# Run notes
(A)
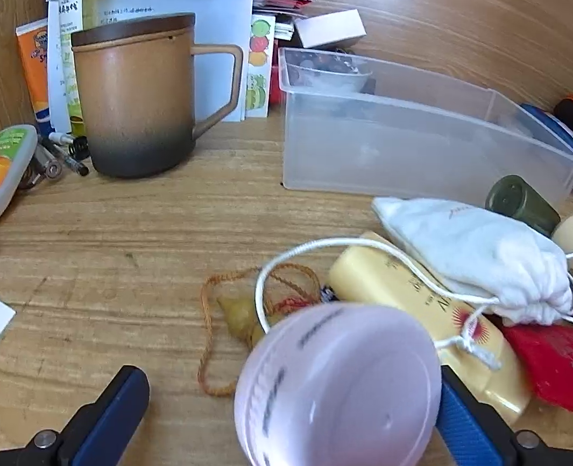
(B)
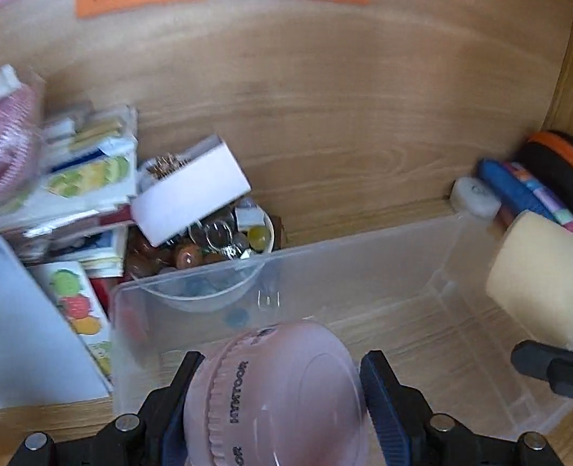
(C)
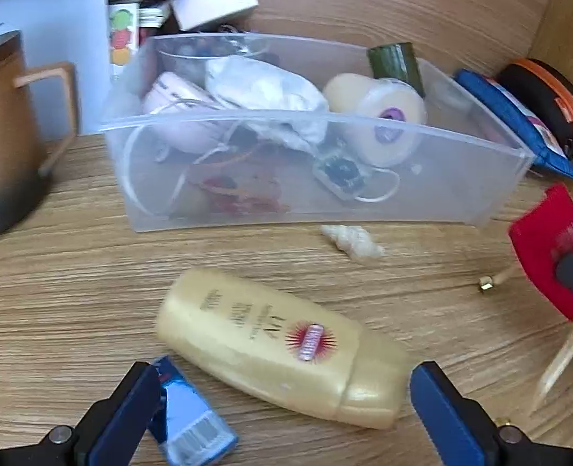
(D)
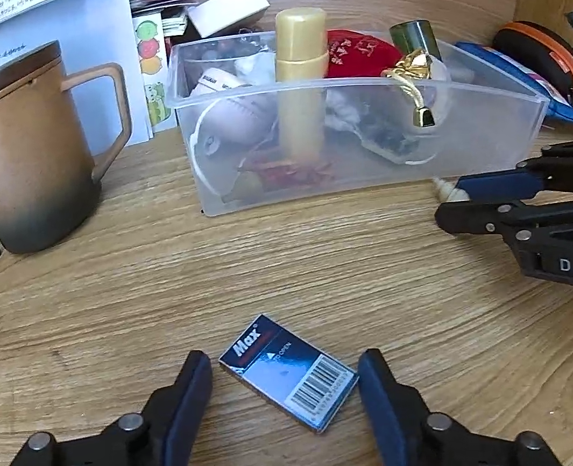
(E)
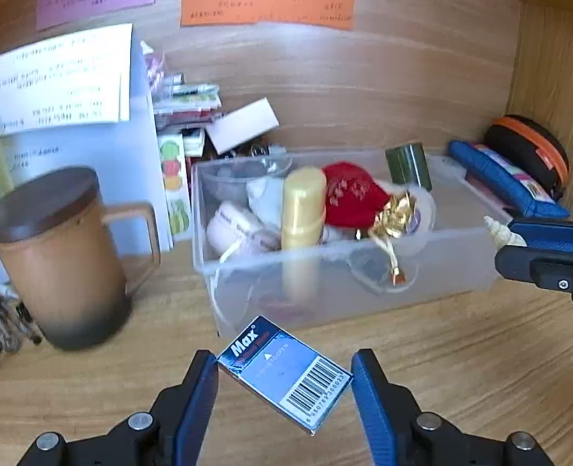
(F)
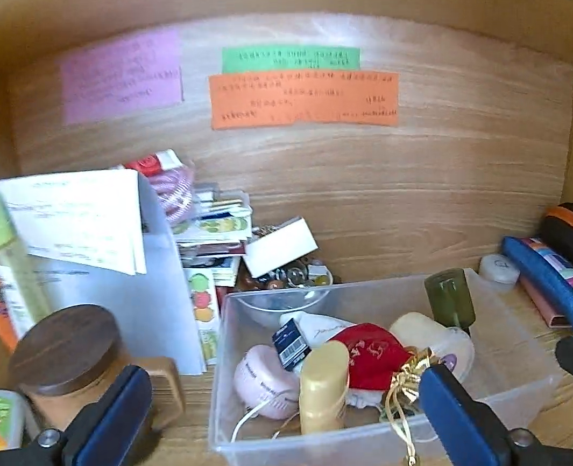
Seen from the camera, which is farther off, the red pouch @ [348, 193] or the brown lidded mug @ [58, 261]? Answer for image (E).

The red pouch.

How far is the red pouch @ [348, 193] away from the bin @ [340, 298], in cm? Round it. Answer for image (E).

8 cm.

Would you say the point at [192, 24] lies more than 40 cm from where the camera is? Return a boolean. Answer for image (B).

False

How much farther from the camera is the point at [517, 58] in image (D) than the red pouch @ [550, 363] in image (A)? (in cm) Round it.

25 cm.

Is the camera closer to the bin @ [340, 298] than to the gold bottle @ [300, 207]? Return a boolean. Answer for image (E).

False

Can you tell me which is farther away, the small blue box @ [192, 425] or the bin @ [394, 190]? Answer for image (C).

The bin.

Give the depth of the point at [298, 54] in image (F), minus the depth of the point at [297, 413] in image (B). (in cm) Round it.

25 cm.

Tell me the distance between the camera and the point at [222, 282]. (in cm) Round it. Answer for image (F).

29 cm.

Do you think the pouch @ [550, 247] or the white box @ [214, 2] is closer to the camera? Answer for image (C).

The pouch.

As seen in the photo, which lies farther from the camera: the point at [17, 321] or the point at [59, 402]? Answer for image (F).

The point at [17, 321].

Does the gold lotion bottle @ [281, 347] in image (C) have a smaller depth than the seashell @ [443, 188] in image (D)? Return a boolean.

True

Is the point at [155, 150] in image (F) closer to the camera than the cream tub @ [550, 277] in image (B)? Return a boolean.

False

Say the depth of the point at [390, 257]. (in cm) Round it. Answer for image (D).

16 cm.

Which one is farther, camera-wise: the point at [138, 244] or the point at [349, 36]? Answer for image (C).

The point at [349, 36].

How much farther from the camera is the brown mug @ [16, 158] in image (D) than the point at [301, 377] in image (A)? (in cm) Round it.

6 cm.

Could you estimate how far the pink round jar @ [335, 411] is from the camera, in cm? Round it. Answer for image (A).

6 cm.

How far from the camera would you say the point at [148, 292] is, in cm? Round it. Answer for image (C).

15 cm.

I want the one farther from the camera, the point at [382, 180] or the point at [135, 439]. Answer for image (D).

The point at [382, 180].

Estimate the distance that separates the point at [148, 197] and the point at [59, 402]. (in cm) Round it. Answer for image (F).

15 cm.

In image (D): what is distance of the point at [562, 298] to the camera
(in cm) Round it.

14 cm.

